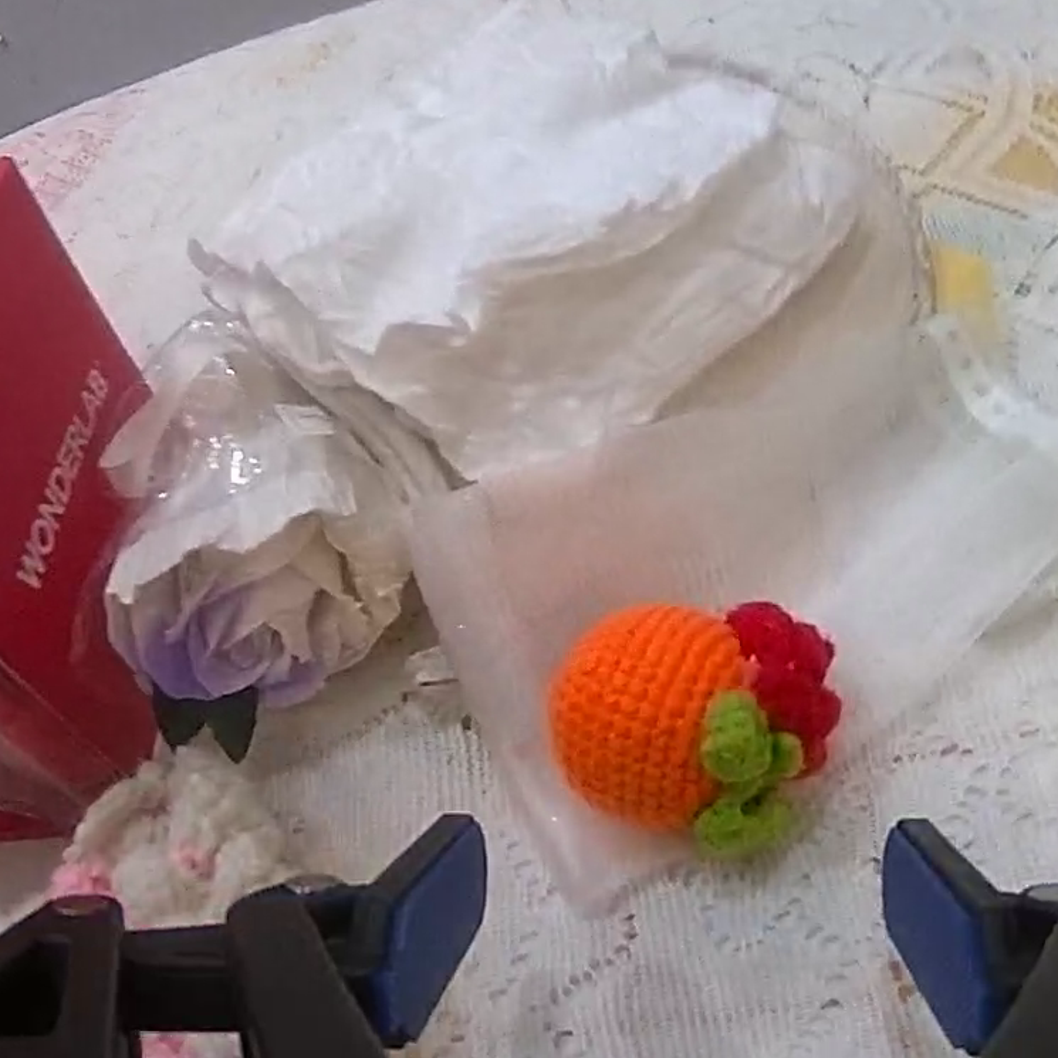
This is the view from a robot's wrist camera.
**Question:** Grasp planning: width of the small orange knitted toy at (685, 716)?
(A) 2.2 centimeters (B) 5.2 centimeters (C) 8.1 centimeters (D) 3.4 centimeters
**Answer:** B

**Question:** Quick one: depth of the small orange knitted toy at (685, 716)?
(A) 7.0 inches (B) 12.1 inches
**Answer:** A

